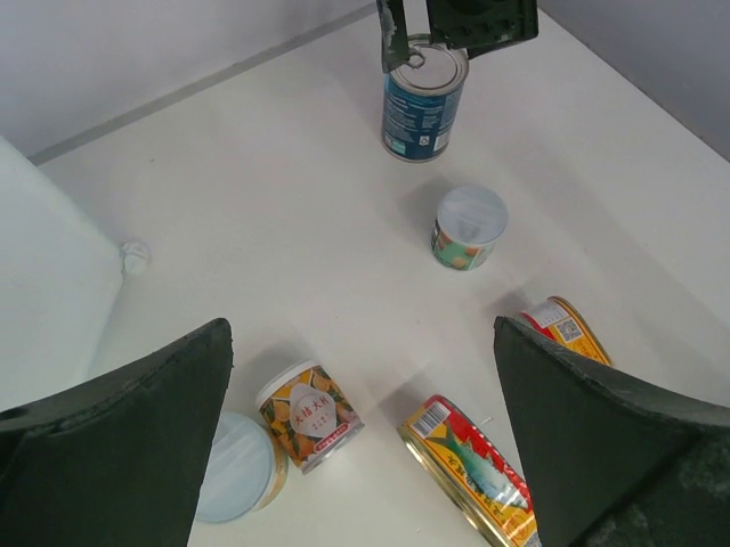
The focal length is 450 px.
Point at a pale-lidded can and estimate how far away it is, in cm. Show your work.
Pixel: (305, 409)
Edges: (278, 376), (336, 449)
Apparent size = √((336 - 278)² + (449 - 376)²) = 93 px
Actual size ≈ 7.4 cm
Depth = focal length · actual size / apparent size = 450 · 7.4 / 93 = 35.8 cm
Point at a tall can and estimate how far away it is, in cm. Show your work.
Pixel: (422, 96)
Edges: (384, 88), (456, 108)
Apparent size = √((456 - 384)² + (108 - 88)²) = 75 px
Actual size ≈ 7.8 cm
Depth = focal length · actual size / apparent size = 450 · 7.8 / 75 = 46.8 cm
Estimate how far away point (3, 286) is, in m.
0.31
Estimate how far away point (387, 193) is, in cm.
51.8
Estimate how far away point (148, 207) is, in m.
0.50
